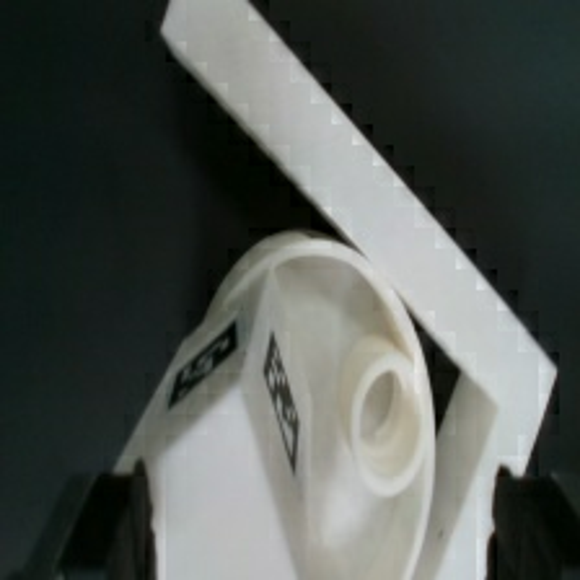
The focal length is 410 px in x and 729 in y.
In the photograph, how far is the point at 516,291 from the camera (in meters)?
0.20

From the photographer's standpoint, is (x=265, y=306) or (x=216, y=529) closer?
(x=216, y=529)

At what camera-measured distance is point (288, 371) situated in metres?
0.13

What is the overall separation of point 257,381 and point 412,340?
0.268ft

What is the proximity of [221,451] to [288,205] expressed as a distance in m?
0.10

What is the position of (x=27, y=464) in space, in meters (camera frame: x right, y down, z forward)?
(-0.112, 0.042, 0.172)

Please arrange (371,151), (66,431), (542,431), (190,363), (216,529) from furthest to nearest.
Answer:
1. (542,431)
2. (66,431)
3. (371,151)
4. (190,363)
5. (216,529)

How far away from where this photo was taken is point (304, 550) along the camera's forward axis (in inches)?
4.04

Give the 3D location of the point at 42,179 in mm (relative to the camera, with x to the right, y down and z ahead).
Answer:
(-100, -24, 163)

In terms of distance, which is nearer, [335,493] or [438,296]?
[438,296]

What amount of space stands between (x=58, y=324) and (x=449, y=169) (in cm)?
17.4

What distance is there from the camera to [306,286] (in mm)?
173

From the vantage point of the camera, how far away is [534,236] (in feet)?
0.65

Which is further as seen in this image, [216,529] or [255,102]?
[255,102]

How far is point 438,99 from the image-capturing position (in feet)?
0.60

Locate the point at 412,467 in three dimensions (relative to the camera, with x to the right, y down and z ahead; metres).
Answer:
(0.048, 0.041, 0.165)

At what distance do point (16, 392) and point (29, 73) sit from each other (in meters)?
0.07

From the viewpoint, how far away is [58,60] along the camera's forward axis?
160 millimetres

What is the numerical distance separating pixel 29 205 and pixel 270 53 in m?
0.10

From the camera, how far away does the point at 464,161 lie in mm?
189

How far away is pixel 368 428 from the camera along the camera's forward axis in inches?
7.48

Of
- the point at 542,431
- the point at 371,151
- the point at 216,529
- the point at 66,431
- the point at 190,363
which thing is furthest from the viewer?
the point at 542,431
